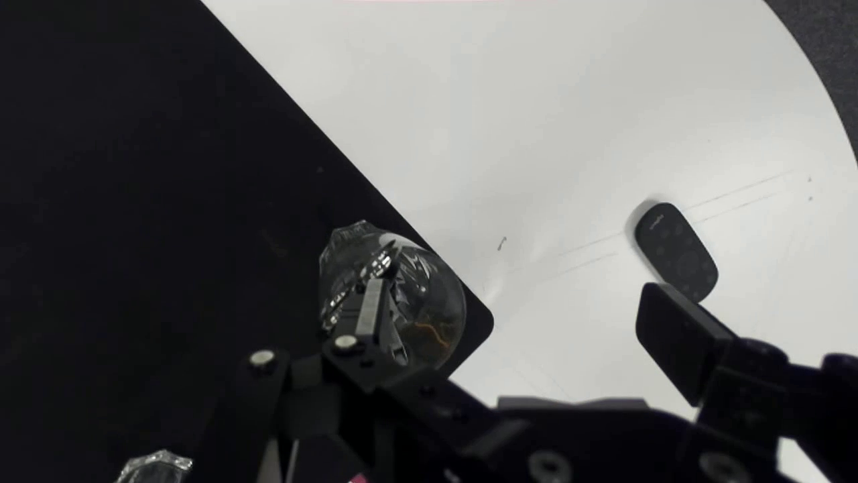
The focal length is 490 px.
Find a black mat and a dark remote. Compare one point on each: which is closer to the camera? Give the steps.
Black mat: at (135, 168), depth ≈ 31.8 cm
Dark remote: at (676, 251), depth ≈ 47.0 cm
Compare the depths: 31.8 < 47.0
Closer to the camera: black mat
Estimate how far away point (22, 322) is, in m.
0.32
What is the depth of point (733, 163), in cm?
47.3
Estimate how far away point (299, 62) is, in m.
0.34
